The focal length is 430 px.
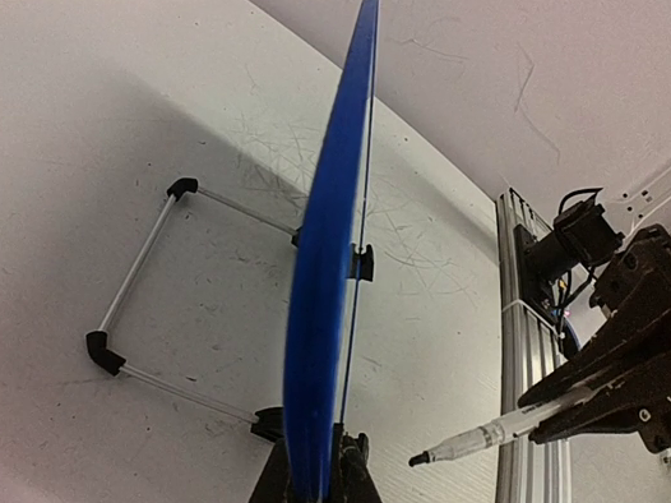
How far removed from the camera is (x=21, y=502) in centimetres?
13.6

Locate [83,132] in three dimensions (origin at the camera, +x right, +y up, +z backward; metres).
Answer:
(-0.190, 0.089, -0.281)

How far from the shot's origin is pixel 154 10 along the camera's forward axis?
45.0 centimetres

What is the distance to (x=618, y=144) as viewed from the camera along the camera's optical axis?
62.6 cm

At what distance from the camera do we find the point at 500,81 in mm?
636

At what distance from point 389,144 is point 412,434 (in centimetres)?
40.7

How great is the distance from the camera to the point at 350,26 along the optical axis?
0.661 m

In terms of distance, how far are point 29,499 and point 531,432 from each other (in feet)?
0.700

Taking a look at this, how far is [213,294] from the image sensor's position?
0.897ft

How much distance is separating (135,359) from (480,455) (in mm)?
280

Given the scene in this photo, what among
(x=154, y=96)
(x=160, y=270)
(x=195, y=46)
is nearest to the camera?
(x=160, y=270)

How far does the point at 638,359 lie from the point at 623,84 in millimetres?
636

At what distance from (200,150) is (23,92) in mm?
160

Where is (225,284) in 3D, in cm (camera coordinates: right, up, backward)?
(-7.4, -2.2, -28.4)

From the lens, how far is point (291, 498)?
0.069 meters

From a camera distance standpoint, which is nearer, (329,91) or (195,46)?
(195,46)

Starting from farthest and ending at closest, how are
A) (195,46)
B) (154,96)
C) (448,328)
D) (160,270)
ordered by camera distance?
(195,46)
(448,328)
(154,96)
(160,270)

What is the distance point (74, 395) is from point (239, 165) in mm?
241

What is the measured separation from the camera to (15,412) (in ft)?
0.518

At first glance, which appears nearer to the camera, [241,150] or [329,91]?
[241,150]

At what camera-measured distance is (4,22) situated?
0.935 feet

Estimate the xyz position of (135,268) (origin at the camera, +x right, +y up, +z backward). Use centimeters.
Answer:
(-12.2, -1.1, -24.7)

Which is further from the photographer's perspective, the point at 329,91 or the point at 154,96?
the point at 329,91
